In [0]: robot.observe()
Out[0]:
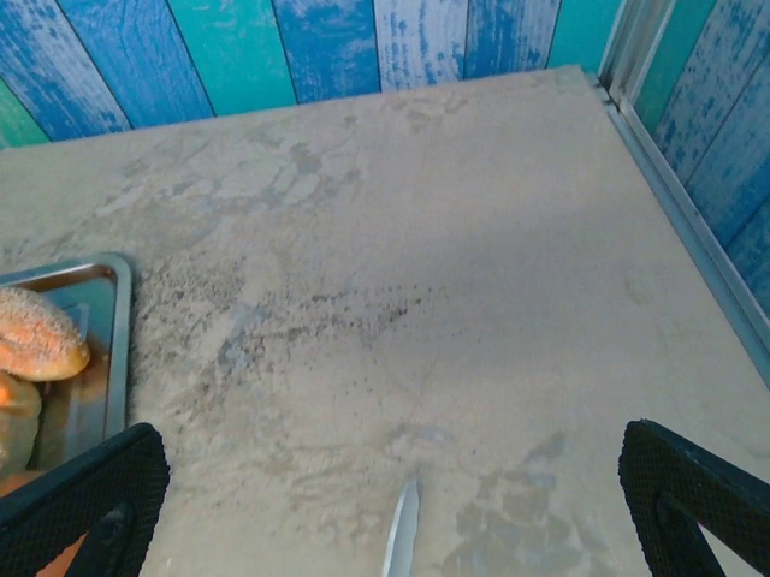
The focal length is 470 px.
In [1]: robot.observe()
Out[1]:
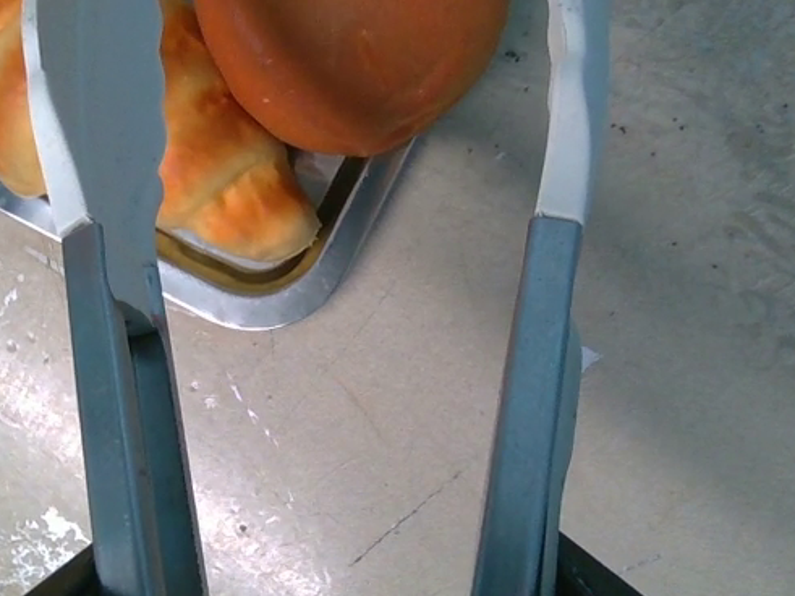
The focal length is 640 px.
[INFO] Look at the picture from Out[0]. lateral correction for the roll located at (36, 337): Left
